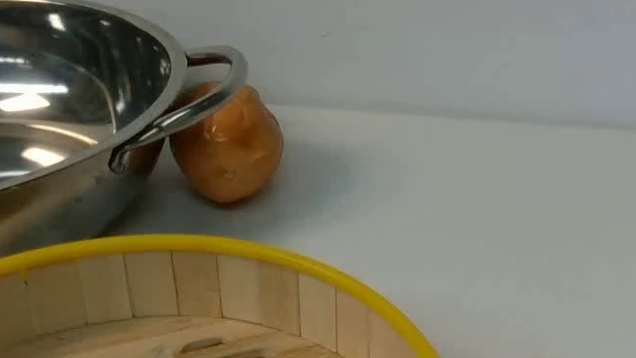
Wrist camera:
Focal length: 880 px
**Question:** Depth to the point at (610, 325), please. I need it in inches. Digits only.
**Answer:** 15.2

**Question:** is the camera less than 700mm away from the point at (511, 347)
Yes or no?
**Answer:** yes

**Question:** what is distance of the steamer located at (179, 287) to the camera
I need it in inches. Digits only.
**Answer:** 13.8

